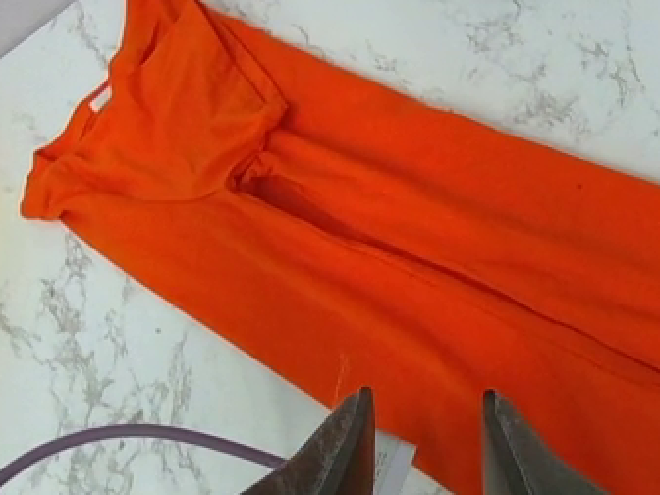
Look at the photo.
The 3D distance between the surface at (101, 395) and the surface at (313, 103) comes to 11.3 inches.
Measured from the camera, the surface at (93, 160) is 26.1 inches away.
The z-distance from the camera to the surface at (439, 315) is 18.3 inches.
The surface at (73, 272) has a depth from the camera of 26.7 inches.
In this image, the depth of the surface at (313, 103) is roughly 21.9 inches.
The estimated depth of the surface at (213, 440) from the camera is 21.7 inches.
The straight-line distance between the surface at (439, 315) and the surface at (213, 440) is 7.8 inches.
